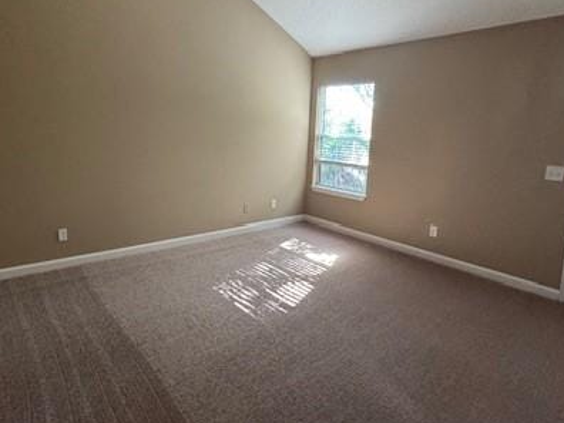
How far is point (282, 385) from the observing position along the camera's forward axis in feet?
7.62

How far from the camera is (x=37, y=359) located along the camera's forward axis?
2258mm

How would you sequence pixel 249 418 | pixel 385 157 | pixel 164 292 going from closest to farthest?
pixel 249 418 → pixel 164 292 → pixel 385 157

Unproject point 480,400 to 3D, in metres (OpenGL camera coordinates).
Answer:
(1.03, -0.99, -2.41)

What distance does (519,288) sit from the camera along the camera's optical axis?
4024mm

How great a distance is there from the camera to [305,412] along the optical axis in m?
2.14

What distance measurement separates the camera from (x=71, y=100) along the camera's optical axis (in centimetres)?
321

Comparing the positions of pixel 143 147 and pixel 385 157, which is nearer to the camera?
pixel 143 147

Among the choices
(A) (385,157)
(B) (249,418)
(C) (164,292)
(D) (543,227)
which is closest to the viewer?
(B) (249,418)

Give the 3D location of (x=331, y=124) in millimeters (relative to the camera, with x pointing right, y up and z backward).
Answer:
(644, 1227, -5411)

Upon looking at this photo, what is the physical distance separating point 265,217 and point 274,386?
3.14 m

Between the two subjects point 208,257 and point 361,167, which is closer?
point 208,257

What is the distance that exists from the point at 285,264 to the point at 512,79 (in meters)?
2.72

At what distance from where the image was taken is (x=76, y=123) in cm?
329

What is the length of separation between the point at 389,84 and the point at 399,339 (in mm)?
2931

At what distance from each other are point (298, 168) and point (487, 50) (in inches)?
101

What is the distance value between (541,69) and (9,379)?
4647 mm

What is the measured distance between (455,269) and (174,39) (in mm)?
3776

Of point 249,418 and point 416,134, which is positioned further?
point 416,134

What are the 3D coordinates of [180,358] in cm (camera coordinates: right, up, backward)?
(-65, -91, -244)

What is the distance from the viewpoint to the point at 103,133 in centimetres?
348

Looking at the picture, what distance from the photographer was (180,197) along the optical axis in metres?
4.25

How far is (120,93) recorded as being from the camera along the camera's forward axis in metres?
3.51
